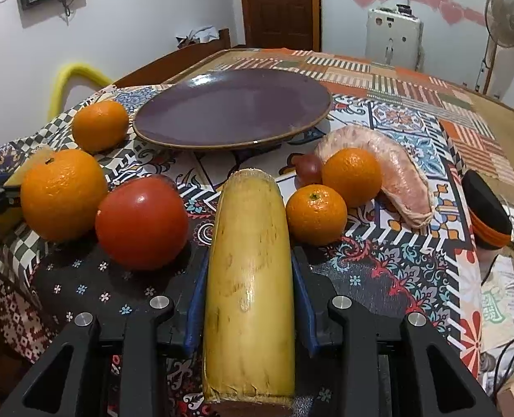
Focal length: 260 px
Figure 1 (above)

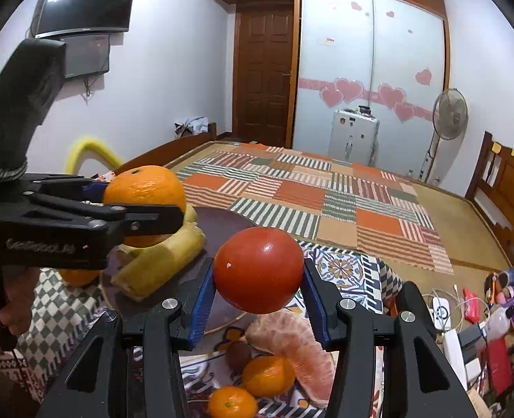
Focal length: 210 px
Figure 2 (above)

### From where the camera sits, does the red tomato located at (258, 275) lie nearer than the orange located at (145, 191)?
yes

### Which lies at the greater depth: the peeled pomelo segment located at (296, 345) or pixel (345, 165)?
pixel (345, 165)

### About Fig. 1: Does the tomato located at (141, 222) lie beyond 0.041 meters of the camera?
yes

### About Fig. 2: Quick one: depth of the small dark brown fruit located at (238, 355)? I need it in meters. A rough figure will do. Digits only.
0.14

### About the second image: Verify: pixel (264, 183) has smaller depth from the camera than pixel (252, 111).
yes

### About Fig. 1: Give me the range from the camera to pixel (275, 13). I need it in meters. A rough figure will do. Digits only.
2.11

